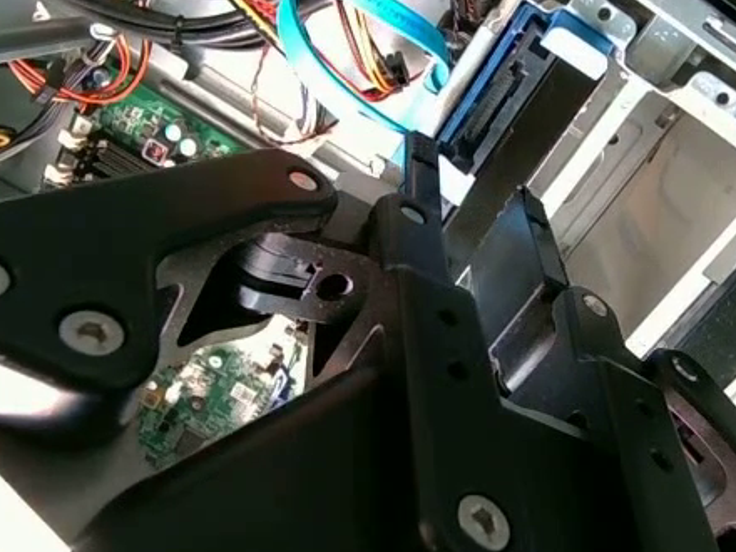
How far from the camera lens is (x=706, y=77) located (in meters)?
0.150

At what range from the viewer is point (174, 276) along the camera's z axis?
89 mm

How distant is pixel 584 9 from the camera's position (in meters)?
0.148

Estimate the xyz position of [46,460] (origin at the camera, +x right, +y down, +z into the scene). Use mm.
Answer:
(-32, 18, 69)

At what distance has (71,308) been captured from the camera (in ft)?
0.239

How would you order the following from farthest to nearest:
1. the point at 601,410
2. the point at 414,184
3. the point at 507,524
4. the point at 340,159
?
the point at 340,159 > the point at 414,184 > the point at 601,410 > the point at 507,524

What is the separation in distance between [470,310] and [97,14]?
0.724 feet

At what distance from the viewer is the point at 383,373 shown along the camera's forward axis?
0.284 feet

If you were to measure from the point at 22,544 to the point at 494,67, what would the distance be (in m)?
0.143

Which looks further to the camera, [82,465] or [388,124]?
[388,124]

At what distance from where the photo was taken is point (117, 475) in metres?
0.070

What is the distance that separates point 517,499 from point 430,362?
20 millimetres

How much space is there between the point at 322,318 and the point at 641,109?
0.245 metres

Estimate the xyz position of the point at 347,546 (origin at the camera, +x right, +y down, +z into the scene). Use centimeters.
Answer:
(-0.2, 2.6, 6.6)

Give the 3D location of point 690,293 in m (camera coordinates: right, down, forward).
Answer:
(0.083, 0.005, 0.164)

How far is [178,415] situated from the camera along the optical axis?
405mm

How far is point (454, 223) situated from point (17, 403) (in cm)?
13.0

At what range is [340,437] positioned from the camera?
0.253 feet

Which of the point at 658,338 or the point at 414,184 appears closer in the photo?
the point at 414,184

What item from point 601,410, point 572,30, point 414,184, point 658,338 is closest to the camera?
point 601,410

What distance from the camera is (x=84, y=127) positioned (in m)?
0.334

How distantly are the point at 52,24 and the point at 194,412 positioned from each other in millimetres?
223

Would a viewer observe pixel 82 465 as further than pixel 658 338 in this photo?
No
